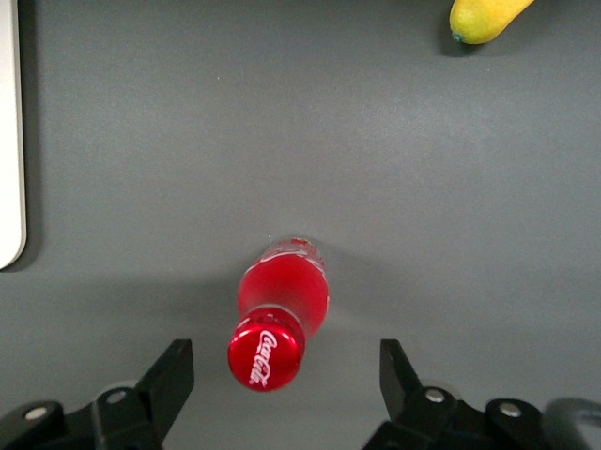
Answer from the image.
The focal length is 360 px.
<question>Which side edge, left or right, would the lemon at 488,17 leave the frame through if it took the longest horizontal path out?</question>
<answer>left</answer>
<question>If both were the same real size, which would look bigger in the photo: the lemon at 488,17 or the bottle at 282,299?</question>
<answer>the bottle</answer>
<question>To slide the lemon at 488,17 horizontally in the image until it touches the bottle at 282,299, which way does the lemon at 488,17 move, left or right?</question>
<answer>left</answer>
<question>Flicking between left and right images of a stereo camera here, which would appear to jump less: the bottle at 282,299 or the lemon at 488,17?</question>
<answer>the lemon</answer>
